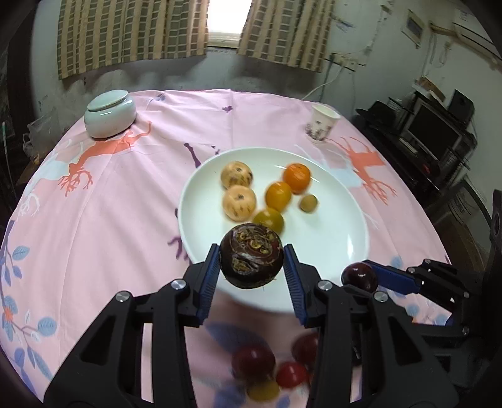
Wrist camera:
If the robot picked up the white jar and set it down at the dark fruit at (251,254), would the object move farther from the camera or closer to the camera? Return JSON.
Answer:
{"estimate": "closer"}
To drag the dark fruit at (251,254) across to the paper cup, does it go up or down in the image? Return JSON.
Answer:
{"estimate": "up"}
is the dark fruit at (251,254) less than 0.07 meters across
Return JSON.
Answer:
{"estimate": true}
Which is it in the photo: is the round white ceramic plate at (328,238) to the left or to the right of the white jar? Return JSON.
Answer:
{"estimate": "right"}
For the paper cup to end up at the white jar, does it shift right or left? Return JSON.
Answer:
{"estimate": "left"}
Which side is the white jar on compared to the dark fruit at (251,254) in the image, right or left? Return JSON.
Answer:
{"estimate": "left"}
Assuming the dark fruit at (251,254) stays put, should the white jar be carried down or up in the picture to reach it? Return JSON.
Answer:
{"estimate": "down"}
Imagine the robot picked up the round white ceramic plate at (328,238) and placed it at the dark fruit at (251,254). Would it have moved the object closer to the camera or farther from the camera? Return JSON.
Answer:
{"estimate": "closer"}
